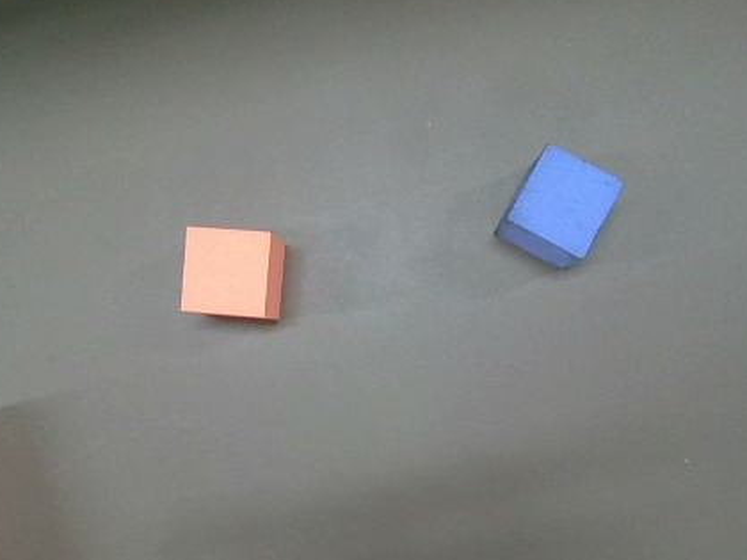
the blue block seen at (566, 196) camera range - 465 mm
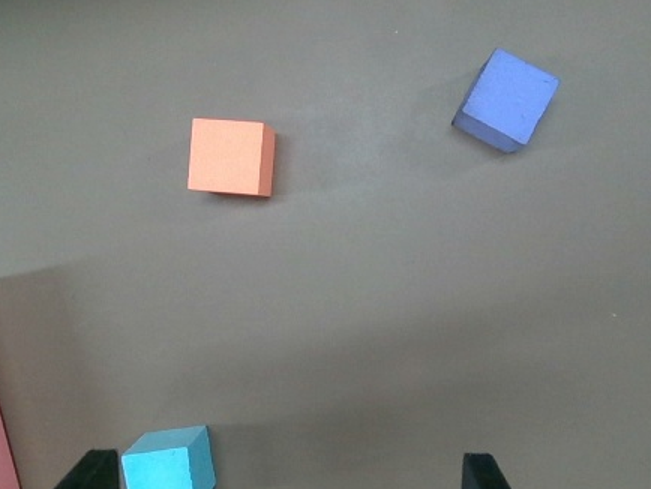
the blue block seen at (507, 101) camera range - 467 mm
